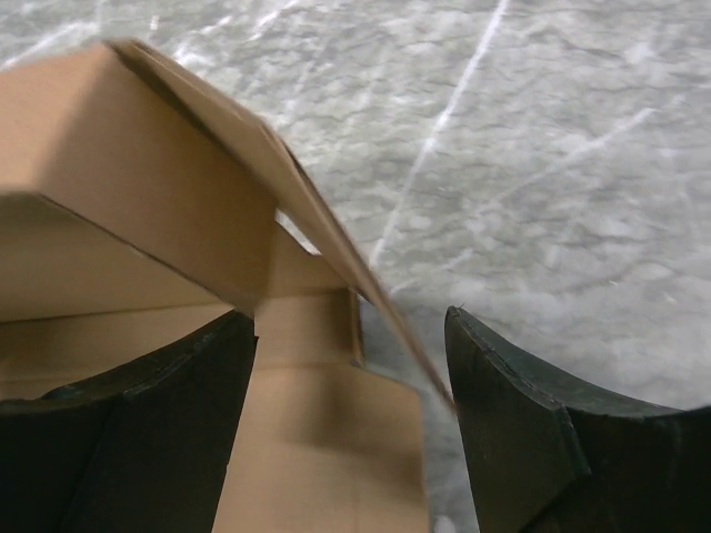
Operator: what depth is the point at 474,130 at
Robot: The camera is 20.8 cm from the point at 474,130.
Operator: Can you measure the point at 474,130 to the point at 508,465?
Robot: The distance is about 16.3 cm.
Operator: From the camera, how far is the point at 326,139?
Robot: Depth: 21.7 cm.
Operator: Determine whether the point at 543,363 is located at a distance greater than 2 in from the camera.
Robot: Yes
